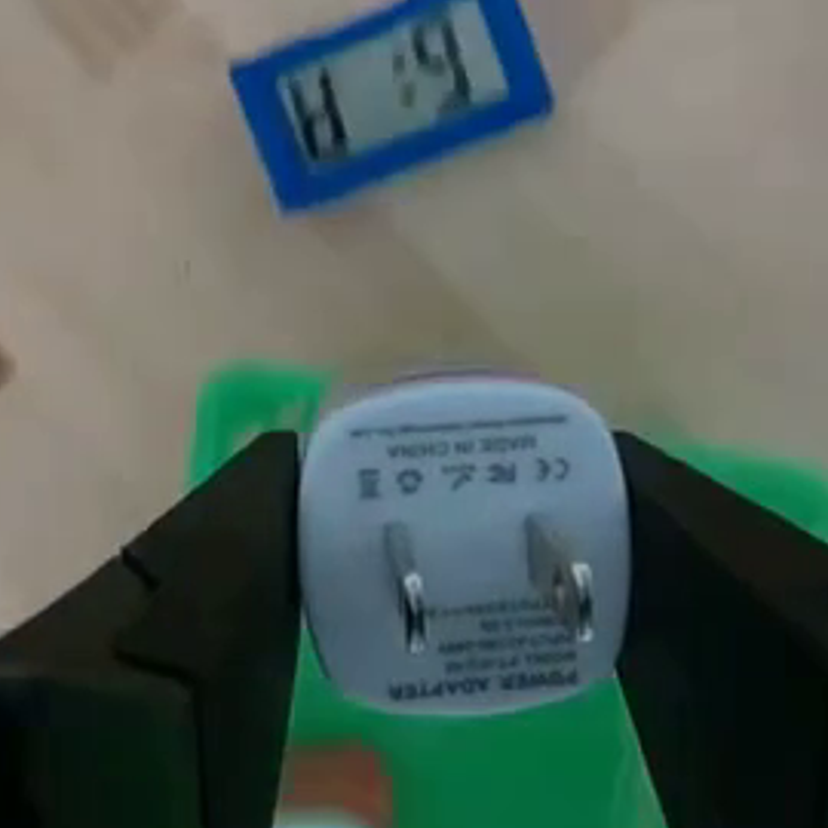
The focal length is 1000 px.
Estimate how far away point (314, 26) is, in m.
0.226
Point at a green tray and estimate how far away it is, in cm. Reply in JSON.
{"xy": [253, 409], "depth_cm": 20.2}
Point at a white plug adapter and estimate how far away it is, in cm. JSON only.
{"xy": [461, 538], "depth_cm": 9.1}
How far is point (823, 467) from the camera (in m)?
0.225
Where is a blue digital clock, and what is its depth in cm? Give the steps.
Location: (391, 84)
Opposite edges: (254, 140), (530, 28)
Apparent span = sqrt((530 - 254)^2 + (140 - 28)^2) = 298 px
Actual span: about 6.3 cm
Distance from the camera = focal length * actual span / apparent span = 1000 * 6.3 / 298 = 21.1 cm
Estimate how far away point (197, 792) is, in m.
0.060
